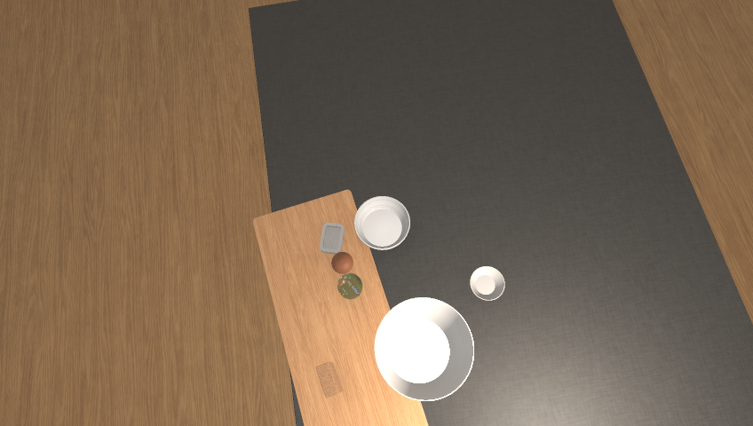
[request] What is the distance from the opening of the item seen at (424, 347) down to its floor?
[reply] Around 17.6 centimeters
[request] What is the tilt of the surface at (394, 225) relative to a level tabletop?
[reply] Around 0°
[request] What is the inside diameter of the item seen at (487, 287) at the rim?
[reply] Around 8.4 centimeters
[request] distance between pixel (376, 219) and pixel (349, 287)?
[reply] Around 19.6 centimeters
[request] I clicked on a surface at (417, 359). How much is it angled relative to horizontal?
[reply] Around 0°
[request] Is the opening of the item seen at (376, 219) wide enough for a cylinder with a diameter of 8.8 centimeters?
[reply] Yes
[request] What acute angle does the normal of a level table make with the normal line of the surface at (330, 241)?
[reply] Around 0°
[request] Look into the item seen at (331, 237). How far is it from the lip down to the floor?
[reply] Around 1.1 centimeters
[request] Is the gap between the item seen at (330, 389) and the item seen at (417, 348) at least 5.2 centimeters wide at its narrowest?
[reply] Yes
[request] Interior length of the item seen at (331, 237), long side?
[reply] Around 6.3 centimeters
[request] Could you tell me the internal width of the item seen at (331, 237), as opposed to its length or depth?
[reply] Around 4.0 centimeters
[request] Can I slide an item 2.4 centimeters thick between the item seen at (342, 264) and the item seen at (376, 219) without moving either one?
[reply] Yes
